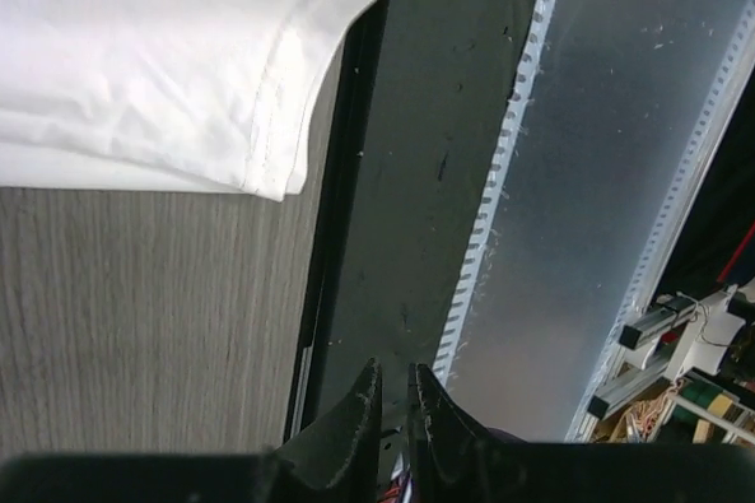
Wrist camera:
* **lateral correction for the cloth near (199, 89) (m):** left by 0.072
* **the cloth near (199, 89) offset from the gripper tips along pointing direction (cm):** 9.5
